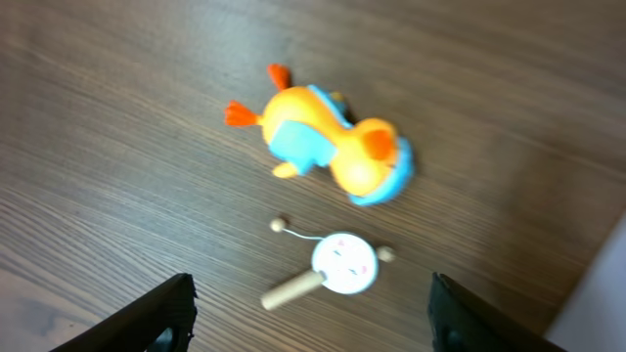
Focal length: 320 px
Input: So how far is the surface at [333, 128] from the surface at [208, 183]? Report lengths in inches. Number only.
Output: 4.9
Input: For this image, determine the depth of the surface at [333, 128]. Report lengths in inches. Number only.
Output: 7.9
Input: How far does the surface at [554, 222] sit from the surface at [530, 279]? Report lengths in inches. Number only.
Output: 1.9
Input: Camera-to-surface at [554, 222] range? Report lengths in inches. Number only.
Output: 9.1
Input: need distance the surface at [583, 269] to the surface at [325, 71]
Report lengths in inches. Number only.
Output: 9.5
